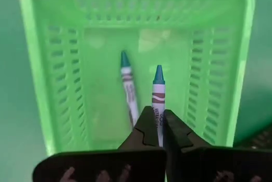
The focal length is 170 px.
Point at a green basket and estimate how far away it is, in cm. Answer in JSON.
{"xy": [224, 56], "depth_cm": 10.3}
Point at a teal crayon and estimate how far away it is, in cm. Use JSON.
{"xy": [158, 100], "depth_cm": 10.7}
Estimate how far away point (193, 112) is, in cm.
14.2
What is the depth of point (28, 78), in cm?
13.6
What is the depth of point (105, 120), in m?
0.148
